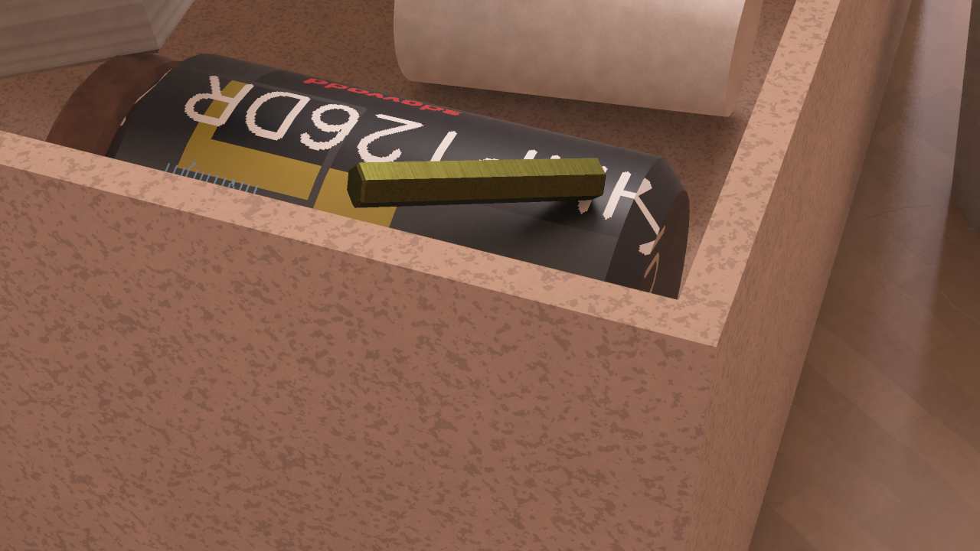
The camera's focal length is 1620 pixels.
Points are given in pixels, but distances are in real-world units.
Operator: Find the distance between the spot at pixel <867, 84> and the spot at pixel <158, 520>.
Robot: I'd say 0.207 meters.
Operator: Could you estimate how far the spot at pixel <867, 84> is from the camera?
Robot: The spot at pixel <867, 84> sits about 0.374 meters away.
Operator: Of the two, the spot at pixel <691, 167> and the spot at pixel <390, 468>, which is closest to the camera?
Robot: The spot at pixel <390, 468> is the nearer one.
Operator: how far away is the spot at pixel <429, 319> from the camera in this shot
Robot: Somewhere near 0.191 meters.
Operator: What's the distance to the spot at pixel <17, 6> from the camera position?
Robot: Close to 0.370 meters.
Operator: Would the spot at pixel <436, 167> be farther from the viewpoint than the spot at pixel <158, 520>? True or false?
Robot: True
Operator: Based on this photo, what's the distance between the spot at pixel <17, 6> and the spot at pixel <436, 167>?
Robot: 0.122 meters or so.
Operator: How far is the spot at pixel <429, 319> away from the spot at pixel <691, 167>?
Robot: Around 0.285 meters, point to point.
